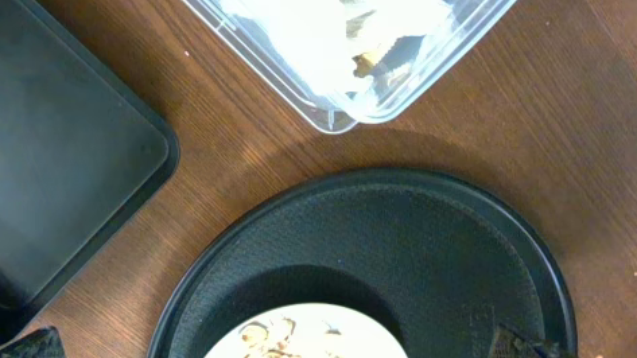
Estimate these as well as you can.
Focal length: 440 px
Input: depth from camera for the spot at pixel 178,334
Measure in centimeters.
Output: 31.5 cm
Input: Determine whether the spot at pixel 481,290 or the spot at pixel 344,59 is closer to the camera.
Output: the spot at pixel 344,59
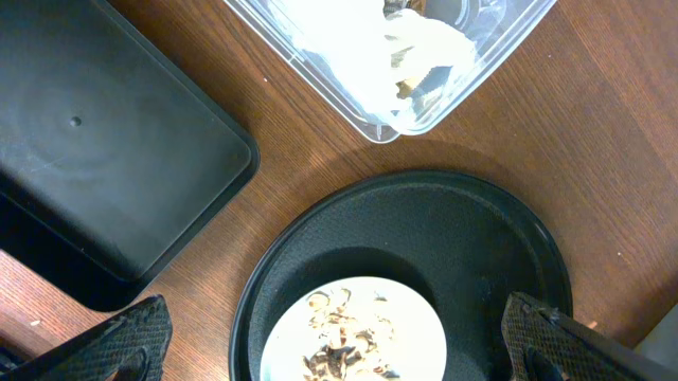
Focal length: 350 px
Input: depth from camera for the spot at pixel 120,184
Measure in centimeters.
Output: 29.2 cm
